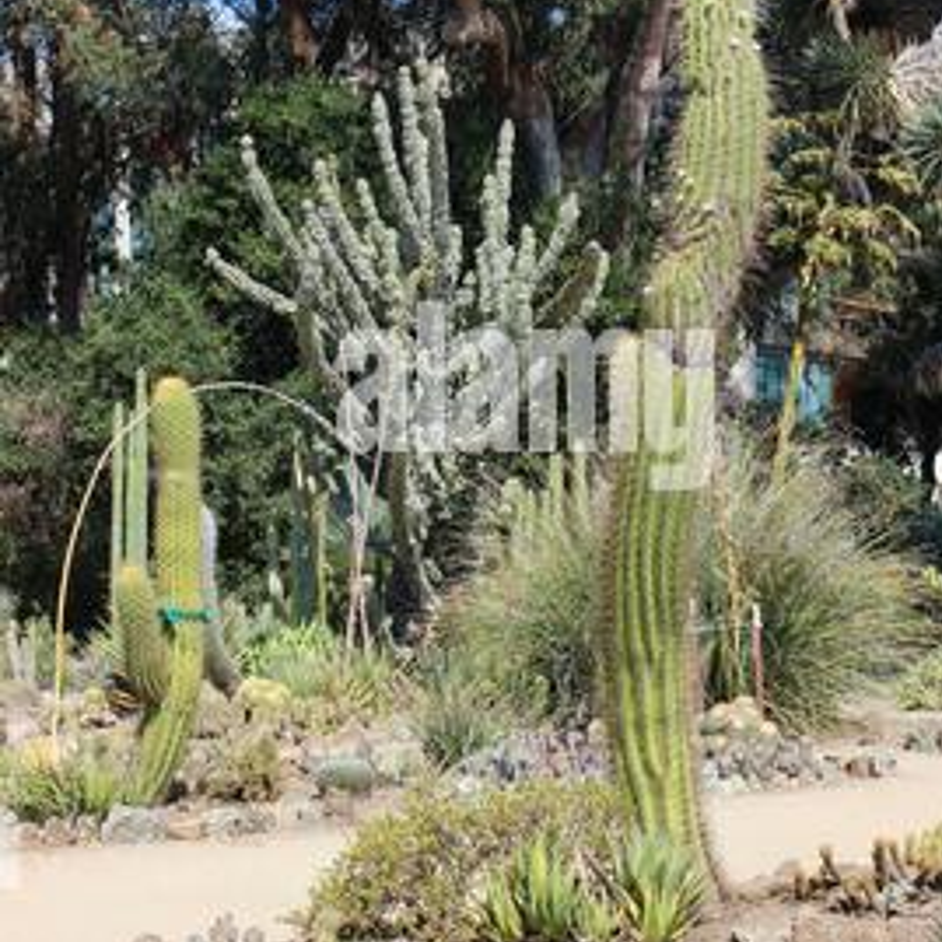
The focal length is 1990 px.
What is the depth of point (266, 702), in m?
11.039
